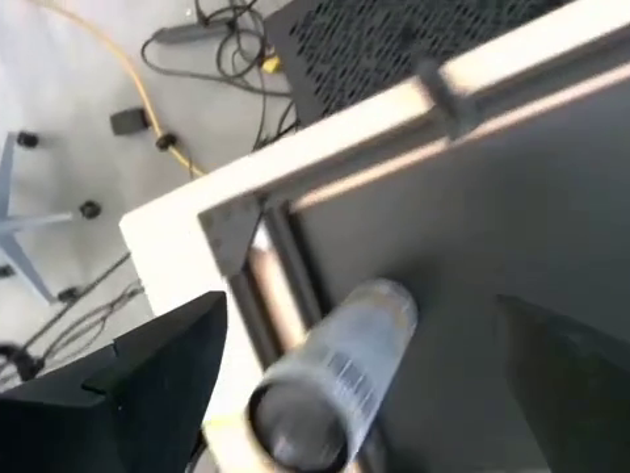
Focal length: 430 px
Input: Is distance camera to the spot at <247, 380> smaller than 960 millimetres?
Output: Yes.
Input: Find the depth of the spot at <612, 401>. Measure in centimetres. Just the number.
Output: 6.6
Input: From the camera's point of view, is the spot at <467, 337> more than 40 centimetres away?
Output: No.
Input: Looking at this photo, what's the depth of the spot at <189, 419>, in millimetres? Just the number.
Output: 85
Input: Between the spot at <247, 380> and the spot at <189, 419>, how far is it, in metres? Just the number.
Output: 0.333
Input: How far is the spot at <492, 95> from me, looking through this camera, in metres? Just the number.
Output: 0.266
